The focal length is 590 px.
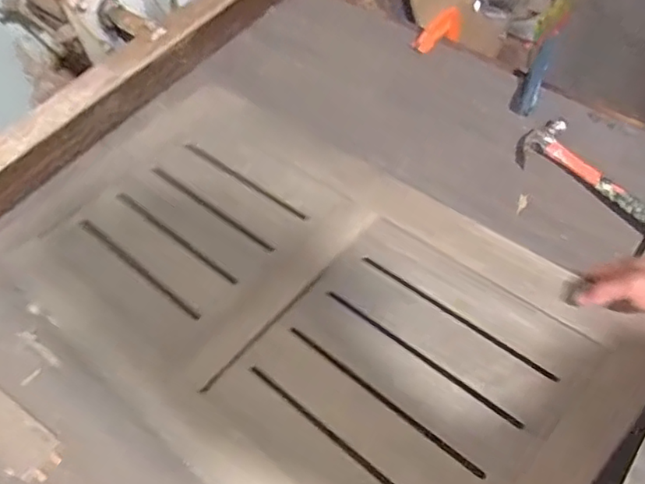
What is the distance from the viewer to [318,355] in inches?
24.28

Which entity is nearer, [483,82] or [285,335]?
[285,335]

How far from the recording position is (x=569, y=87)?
7.420ft

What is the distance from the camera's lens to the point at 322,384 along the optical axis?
0.592 m

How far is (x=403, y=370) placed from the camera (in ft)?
1.896

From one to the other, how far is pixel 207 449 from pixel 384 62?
0.661 meters

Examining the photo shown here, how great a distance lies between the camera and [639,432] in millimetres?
490

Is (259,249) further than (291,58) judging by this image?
No

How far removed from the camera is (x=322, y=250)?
703 mm

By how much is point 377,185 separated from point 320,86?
0.316 m

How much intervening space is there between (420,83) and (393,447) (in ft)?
1.983

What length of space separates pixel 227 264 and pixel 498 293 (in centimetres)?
32.3

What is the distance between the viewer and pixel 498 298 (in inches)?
23.41

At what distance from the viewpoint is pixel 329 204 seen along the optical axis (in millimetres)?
747

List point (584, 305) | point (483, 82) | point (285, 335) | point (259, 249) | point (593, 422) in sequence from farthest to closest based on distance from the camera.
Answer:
1. point (483, 82)
2. point (259, 249)
3. point (285, 335)
4. point (584, 305)
5. point (593, 422)

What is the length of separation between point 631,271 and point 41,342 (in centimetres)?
66.1

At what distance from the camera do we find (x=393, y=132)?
2.825 feet

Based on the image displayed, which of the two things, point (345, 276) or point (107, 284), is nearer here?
point (345, 276)

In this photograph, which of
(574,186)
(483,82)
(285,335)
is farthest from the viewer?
(483,82)

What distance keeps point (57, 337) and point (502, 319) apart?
1.698ft

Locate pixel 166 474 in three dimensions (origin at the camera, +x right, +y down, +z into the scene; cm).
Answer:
(-16.5, 25.2, 64.0)

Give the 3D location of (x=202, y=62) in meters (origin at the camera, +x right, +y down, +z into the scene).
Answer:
(-0.188, -0.288, 1.025)

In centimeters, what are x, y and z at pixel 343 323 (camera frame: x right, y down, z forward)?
(2.6, 9.0, 63.3)
